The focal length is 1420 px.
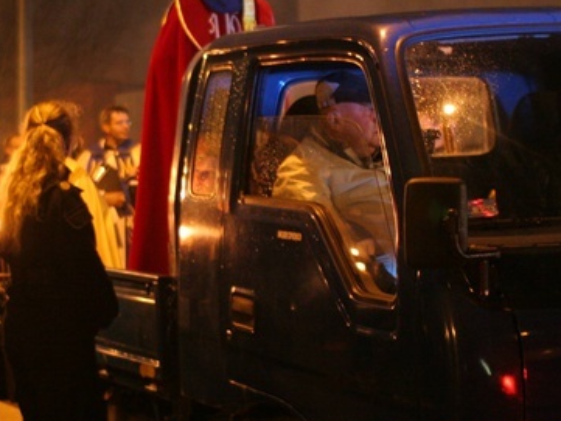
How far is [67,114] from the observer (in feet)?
20.5

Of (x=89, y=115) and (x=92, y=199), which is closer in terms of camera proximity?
(x=92, y=199)

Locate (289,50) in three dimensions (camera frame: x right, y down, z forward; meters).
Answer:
(0.04, -0.62, 5.52)

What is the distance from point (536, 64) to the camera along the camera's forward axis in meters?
5.34

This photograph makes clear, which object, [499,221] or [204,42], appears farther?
[204,42]

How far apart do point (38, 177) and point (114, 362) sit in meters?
1.23

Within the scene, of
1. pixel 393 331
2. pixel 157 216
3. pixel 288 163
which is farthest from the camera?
pixel 157 216

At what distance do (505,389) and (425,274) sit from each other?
437 millimetres

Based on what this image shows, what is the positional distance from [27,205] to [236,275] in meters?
0.99

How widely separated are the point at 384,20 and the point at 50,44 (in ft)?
149

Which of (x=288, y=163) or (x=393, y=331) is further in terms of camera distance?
(x=288, y=163)

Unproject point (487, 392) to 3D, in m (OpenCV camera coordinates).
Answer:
(0.62, 0.55, 4.27)

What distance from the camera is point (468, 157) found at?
5.07m

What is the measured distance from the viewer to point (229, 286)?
5626 millimetres

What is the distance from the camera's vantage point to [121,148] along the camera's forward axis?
12481 millimetres

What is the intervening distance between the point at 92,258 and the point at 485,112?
1812mm

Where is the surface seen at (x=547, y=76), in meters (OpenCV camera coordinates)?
(1.01, -0.51, 5.39)

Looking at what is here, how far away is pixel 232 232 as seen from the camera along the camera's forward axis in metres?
5.63

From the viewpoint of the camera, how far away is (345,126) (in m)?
5.47

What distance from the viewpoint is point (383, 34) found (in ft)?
16.4

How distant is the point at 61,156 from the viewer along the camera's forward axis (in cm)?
603

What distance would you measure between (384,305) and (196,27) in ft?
10.1

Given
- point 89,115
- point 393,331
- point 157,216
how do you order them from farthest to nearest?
1. point 89,115
2. point 157,216
3. point 393,331
